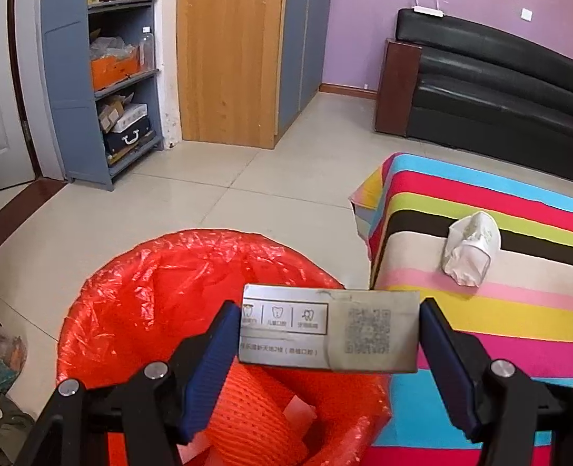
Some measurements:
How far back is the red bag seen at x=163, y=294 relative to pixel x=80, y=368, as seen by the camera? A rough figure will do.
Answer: Approx. 0.1 m
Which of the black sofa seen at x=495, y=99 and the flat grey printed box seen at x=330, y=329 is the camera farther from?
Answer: The black sofa
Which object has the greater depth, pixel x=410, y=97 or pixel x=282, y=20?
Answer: Pixel x=410, y=97
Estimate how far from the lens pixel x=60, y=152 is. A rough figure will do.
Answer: Approx. 1.2 m
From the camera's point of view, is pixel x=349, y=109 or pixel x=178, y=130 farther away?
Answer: Pixel x=349, y=109
